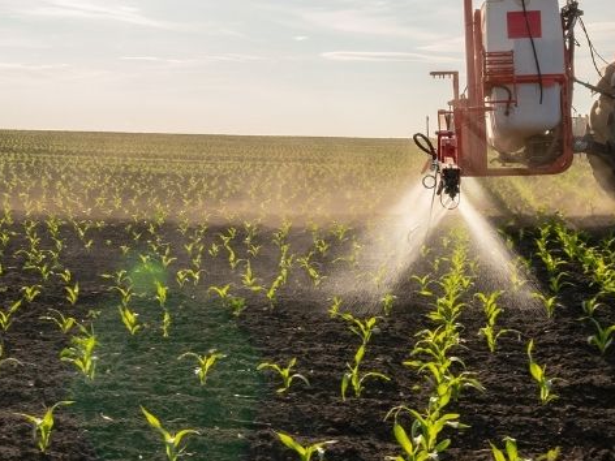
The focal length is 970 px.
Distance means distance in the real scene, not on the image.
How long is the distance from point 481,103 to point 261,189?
10.4m

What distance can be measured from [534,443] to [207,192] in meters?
15.5

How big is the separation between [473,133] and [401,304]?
3.28m

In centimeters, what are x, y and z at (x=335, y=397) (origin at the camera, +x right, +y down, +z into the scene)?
(14, 83, 478)

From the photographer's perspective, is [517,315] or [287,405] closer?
[287,405]

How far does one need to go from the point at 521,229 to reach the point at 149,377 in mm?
6294

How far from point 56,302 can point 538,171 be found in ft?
15.8

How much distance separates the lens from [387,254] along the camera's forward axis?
31.6ft

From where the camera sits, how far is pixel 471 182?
741 inches

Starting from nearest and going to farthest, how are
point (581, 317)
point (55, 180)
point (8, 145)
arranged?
point (581, 317)
point (55, 180)
point (8, 145)

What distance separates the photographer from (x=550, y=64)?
9447mm

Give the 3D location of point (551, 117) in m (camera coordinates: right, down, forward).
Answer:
(2.43, -1.12, 9.45)

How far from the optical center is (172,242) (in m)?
11.2

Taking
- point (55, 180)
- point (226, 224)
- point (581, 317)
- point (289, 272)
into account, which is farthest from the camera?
point (55, 180)

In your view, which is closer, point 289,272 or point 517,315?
point 517,315

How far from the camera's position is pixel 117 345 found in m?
6.05

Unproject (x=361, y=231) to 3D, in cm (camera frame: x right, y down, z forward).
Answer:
(69, 1, 1207)

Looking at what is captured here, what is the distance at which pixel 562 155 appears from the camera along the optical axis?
9.53 meters

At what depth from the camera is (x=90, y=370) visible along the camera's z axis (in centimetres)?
531

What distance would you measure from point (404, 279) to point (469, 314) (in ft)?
5.02

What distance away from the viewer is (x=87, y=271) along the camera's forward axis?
910 cm

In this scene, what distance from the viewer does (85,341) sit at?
5.55m
